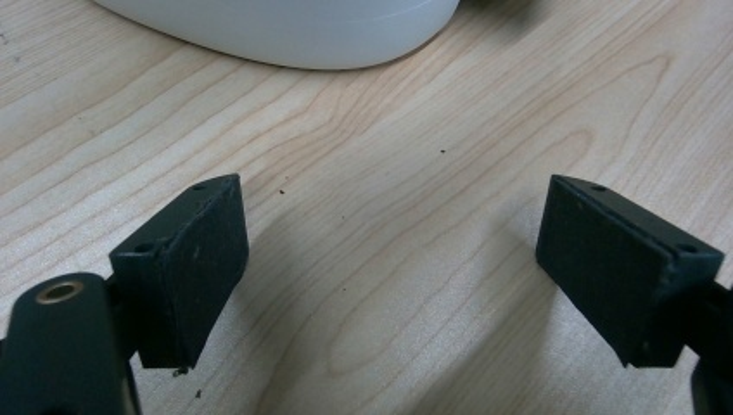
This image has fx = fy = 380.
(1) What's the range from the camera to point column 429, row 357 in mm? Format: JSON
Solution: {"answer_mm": 92}
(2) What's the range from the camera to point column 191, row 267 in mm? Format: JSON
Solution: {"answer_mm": 69}
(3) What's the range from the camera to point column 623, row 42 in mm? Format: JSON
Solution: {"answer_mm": 136}
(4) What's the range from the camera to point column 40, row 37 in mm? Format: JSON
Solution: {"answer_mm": 134}
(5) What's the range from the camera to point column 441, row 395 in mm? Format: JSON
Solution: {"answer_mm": 88}
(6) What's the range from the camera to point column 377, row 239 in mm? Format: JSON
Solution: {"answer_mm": 104}
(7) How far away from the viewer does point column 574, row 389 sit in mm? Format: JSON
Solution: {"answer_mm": 89}
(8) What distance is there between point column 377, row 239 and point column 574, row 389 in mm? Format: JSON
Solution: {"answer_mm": 60}
